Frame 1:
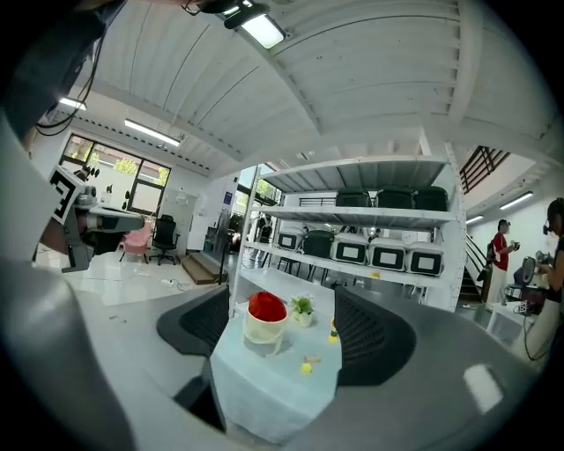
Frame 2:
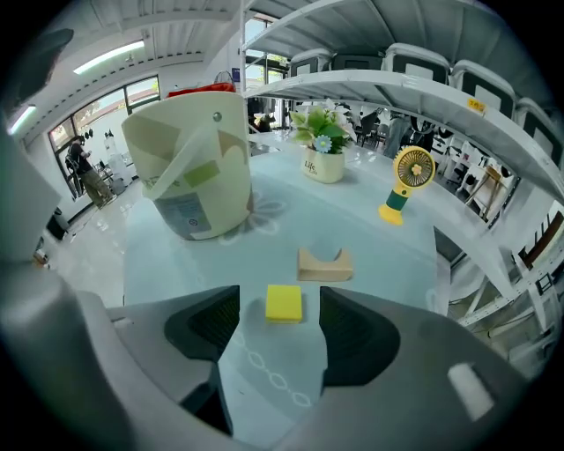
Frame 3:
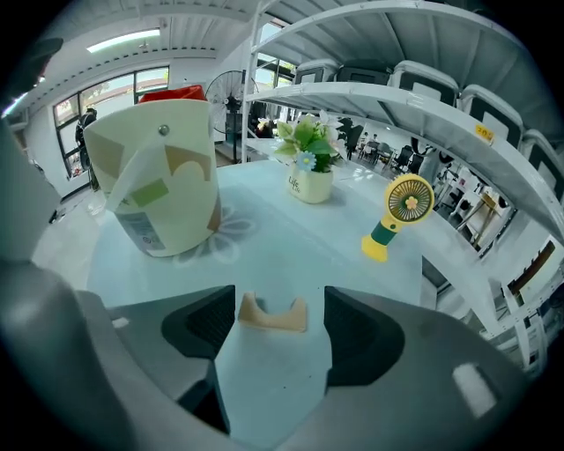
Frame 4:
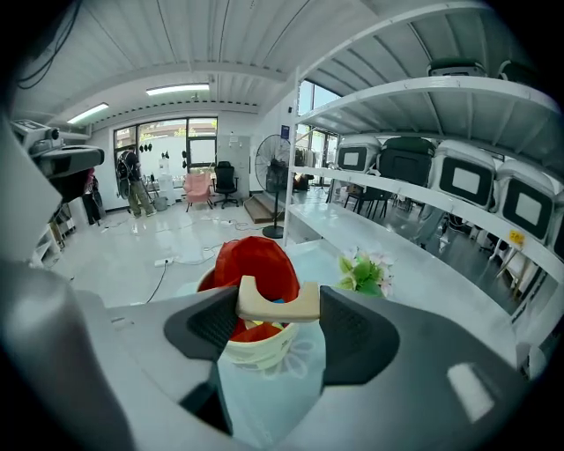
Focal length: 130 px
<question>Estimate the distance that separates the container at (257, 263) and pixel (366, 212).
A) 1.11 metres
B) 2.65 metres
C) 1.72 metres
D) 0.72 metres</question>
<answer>B</answer>
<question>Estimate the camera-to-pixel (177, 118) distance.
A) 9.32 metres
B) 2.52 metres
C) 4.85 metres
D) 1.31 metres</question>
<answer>B</answer>
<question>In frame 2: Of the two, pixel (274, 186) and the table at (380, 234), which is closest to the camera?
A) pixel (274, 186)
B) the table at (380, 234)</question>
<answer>B</answer>
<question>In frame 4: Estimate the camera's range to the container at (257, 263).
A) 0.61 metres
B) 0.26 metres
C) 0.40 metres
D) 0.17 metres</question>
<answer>B</answer>
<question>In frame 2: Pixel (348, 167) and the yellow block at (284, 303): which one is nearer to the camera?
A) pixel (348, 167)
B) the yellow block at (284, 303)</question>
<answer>B</answer>
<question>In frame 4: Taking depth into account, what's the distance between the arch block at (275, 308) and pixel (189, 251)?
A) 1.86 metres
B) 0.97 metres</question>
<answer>A</answer>
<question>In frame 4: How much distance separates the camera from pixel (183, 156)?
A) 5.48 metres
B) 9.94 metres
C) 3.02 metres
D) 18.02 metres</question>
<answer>C</answer>
